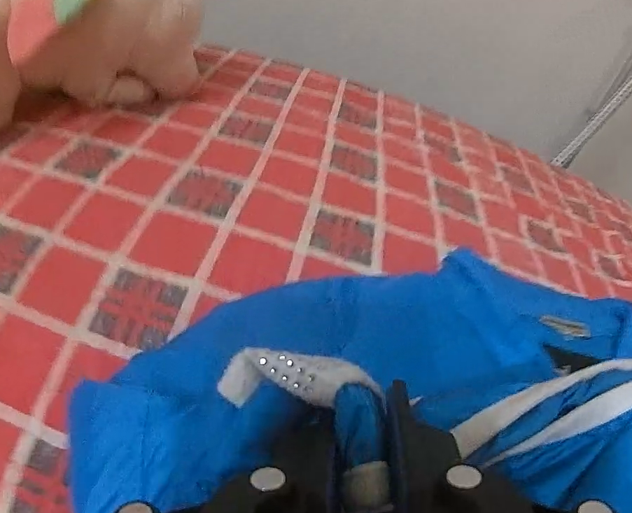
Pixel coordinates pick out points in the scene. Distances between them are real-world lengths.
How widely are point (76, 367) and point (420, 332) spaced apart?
161mm

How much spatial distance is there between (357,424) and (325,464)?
0.02m

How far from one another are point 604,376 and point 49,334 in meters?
0.24

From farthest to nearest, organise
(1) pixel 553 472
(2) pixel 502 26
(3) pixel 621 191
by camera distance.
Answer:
(3) pixel 621 191 > (2) pixel 502 26 > (1) pixel 553 472

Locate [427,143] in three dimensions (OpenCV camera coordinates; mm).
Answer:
(111, -116, 418)

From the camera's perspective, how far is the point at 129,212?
23.9cm

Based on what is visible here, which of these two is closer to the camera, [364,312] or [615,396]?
[615,396]

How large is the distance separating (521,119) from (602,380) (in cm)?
82.7

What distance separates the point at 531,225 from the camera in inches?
14.13

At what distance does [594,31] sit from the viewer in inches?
25.33

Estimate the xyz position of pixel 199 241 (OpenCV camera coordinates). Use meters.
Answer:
(-0.066, -0.009, 0.237)

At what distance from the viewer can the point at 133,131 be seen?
0.30 metres

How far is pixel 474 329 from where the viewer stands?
0.21m

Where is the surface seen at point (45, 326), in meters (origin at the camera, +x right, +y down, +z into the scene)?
(-0.129, 0.030, 0.172)

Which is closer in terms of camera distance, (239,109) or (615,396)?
(615,396)

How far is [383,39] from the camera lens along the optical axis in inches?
30.08

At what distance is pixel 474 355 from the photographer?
0.654ft

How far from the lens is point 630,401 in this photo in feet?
0.39

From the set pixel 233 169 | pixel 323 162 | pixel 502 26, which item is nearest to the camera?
pixel 233 169

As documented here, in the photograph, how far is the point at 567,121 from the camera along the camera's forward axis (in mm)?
786

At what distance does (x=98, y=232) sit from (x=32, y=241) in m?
0.04

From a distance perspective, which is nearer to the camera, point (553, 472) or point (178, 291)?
point (553, 472)
